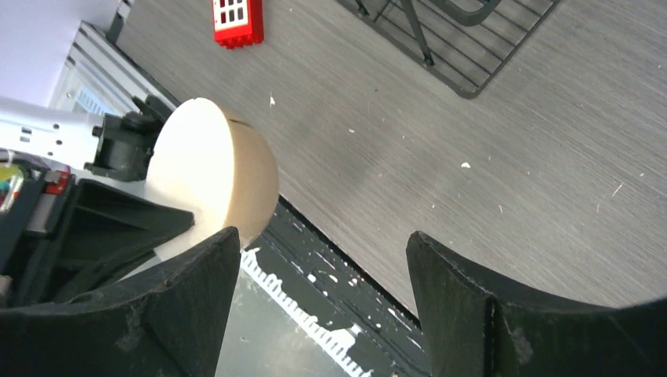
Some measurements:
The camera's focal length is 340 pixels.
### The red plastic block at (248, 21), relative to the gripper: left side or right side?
left

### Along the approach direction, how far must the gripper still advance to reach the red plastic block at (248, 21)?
roughly 390 mm

